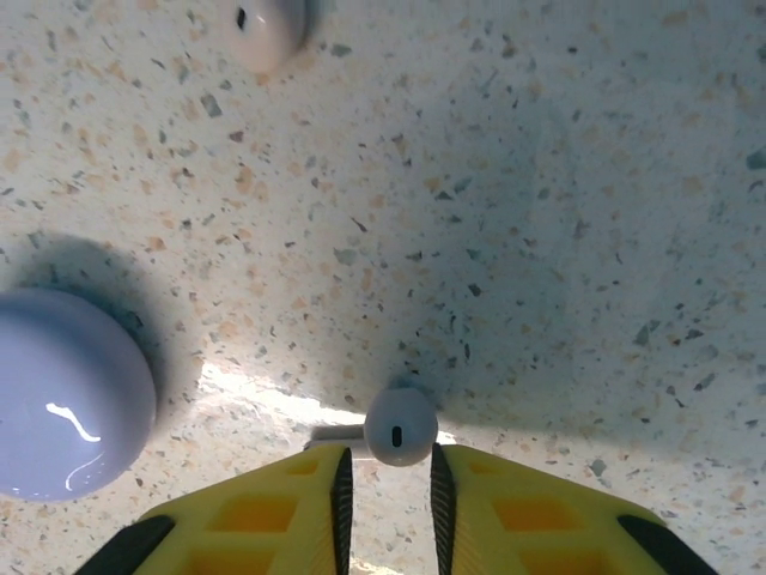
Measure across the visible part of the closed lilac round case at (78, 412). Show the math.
Real size ≈ 4.5 cm
Endpoints: (78, 297), (78, 497)
Apparent size = 497 − 297 = 200 px
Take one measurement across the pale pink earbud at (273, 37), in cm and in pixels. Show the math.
Real size ≈ 1.4 cm
Endpoints: (225, 37), (304, 37)
Apparent size = 304 − 225 = 79 px
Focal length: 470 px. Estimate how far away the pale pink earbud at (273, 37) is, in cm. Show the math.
Depth = focal length × real size ÷ apparent size = 470 × 1.4 ÷ 79 = 8.3 cm
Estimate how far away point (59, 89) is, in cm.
9.7
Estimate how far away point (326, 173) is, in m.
0.09
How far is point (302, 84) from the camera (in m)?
0.09
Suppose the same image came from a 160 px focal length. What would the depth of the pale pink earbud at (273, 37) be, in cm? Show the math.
Depth = focal length × real size ÷ apparent size = 160 × 1.4 ÷ 79 = 2.8 cm
